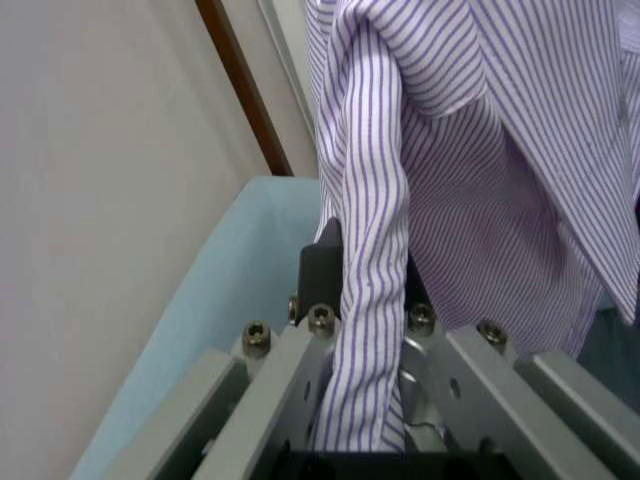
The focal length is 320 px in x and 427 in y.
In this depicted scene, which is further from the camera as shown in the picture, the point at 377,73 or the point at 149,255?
the point at 149,255

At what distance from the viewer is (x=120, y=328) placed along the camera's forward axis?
525 mm

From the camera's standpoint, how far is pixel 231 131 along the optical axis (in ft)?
2.658

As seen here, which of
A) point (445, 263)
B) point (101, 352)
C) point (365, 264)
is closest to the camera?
point (365, 264)

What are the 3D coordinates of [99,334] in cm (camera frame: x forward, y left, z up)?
(49.4, 33.5, -10.7)

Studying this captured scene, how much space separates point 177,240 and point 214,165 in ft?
0.574

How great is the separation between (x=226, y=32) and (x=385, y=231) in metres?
0.643

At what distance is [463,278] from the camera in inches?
7.07

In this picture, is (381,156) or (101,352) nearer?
(381,156)

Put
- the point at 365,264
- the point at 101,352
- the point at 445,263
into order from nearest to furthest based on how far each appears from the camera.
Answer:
1. the point at 365,264
2. the point at 445,263
3. the point at 101,352

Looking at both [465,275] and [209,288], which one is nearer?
[465,275]

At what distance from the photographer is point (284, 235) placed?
69.2 cm

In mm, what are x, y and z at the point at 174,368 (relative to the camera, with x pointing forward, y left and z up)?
(481, 213, -142)

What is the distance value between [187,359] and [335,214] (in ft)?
1.400

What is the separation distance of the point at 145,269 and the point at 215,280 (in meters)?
0.127

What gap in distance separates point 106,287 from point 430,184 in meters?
0.531

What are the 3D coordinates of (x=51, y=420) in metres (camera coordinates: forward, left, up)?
(0.431, 0.357, -0.180)

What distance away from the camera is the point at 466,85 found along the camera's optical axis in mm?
124

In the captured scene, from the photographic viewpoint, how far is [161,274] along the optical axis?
1.969 feet

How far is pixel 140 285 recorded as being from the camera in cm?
56.1

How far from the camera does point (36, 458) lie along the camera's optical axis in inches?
16.22

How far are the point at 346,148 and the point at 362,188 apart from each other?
14mm

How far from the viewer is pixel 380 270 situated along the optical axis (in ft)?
0.340
